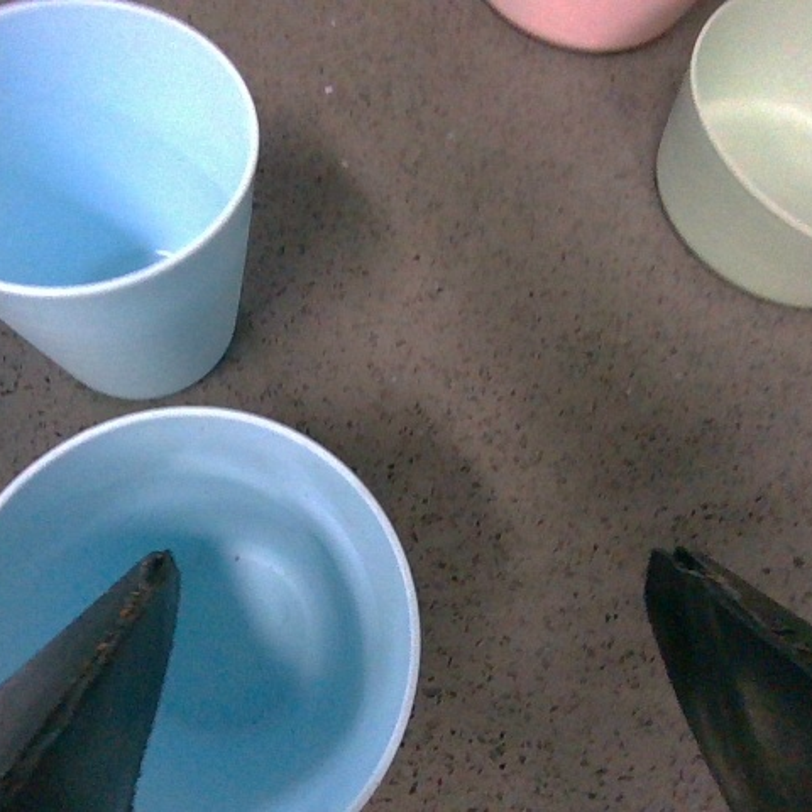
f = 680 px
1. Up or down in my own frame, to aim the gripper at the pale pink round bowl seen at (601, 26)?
Up.
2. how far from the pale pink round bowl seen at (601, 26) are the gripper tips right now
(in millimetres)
Approximately 255 millimeters.
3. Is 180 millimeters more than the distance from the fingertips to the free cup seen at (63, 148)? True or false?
True.
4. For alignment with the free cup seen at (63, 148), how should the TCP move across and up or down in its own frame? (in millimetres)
Left: 80 millimeters / up: 42 millimeters.
